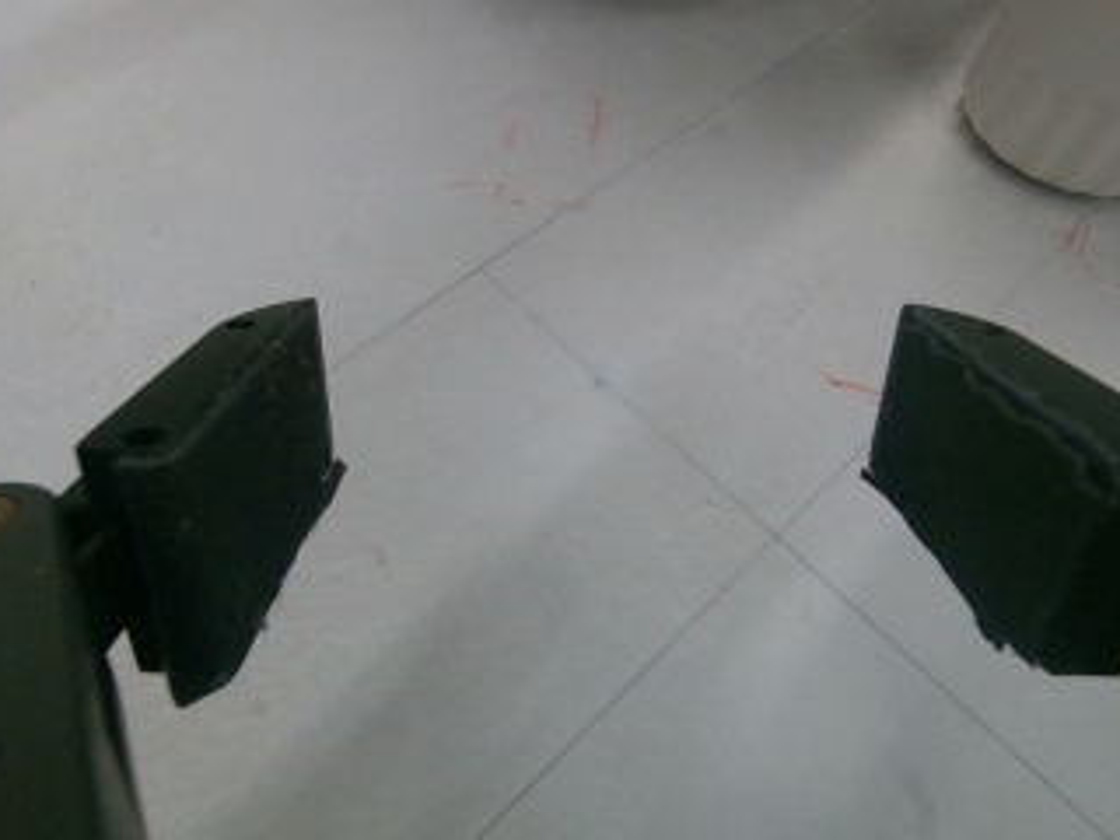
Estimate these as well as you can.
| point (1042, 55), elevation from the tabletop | 3.3 cm |
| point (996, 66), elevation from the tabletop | 2.2 cm |
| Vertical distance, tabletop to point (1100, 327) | 0.0 cm |
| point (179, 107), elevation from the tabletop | 0.0 cm |
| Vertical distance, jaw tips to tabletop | 5.2 cm |
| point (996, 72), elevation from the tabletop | 2.1 cm |
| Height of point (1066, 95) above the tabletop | 2.8 cm |
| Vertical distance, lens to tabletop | 14.4 cm |
